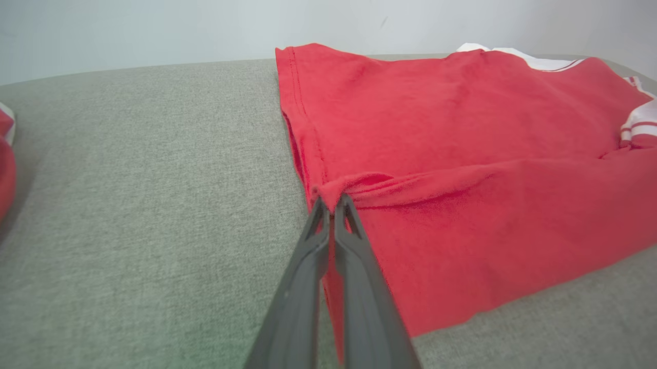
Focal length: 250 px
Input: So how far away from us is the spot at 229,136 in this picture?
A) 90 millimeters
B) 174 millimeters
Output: B
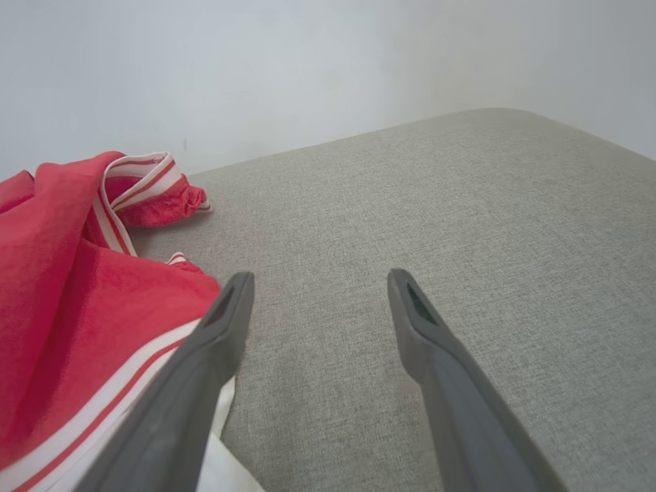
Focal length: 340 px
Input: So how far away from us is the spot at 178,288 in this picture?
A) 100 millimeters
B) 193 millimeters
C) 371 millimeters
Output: B
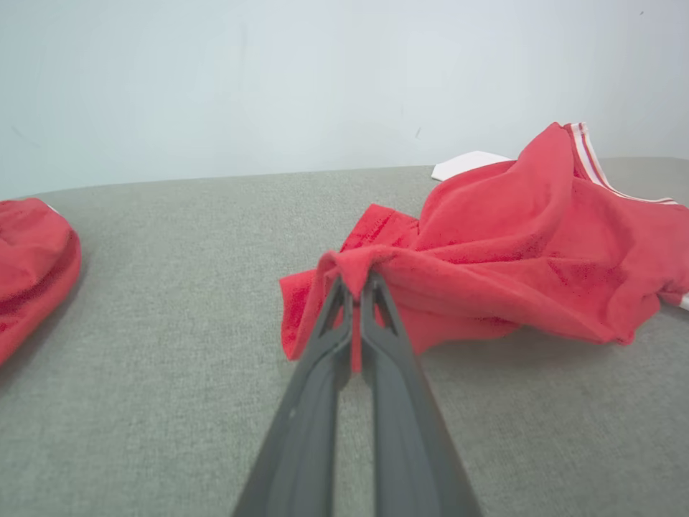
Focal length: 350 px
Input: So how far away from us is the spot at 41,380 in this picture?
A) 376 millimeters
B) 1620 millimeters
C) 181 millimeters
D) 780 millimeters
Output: C
